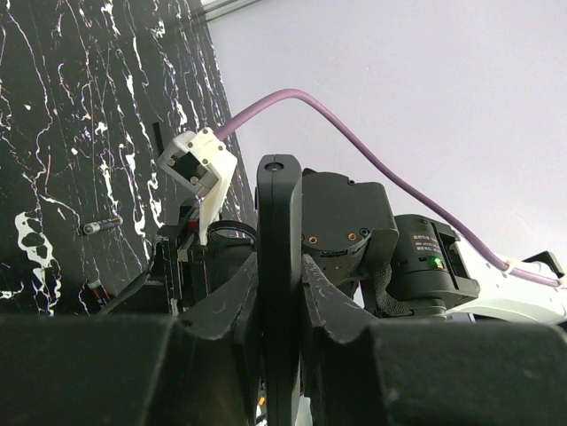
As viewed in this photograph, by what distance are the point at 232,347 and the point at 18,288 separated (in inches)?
9.51

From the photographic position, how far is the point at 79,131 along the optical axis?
32.4cm

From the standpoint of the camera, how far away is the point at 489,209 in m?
0.768

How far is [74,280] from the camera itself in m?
0.279

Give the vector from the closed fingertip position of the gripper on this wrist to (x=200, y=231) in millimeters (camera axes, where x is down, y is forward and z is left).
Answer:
(-9, 90, 56)

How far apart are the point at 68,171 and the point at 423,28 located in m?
0.784

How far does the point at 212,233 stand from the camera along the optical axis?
25.5cm

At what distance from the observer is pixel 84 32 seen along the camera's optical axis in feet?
1.200

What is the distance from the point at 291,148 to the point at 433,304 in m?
0.654

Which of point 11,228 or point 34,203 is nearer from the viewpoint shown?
point 11,228

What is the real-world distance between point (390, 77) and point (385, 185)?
0.809 feet

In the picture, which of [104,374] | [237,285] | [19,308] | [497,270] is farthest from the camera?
[497,270]

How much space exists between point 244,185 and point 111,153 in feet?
1.375

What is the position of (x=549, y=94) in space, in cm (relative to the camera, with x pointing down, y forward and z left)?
(-25.8, 72.4, -56.1)

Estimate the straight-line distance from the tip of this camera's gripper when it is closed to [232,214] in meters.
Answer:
0.517

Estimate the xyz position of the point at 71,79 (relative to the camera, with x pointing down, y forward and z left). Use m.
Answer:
(-0.132, 0.330, 0.206)

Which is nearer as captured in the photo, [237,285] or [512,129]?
[237,285]

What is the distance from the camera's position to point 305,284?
105mm

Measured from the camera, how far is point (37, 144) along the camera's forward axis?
0.276 meters

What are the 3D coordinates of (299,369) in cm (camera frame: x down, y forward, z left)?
(5.3, 11.9, -0.5)

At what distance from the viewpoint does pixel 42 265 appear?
0.254 m

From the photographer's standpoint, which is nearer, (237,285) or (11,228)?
(237,285)

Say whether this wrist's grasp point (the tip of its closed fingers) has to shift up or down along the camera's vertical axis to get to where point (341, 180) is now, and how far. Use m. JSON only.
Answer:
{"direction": "up", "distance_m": 0.041}

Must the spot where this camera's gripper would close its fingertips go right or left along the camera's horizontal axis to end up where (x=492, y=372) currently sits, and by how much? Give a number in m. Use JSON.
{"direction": "right", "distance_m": 0.021}

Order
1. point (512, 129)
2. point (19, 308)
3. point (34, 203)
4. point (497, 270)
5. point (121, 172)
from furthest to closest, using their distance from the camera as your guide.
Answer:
point (512, 129) → point (121, 172) → point (497, 270) → point (34, 203) → point (19, 308)

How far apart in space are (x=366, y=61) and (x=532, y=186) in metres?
0.461

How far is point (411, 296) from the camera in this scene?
24.3cm
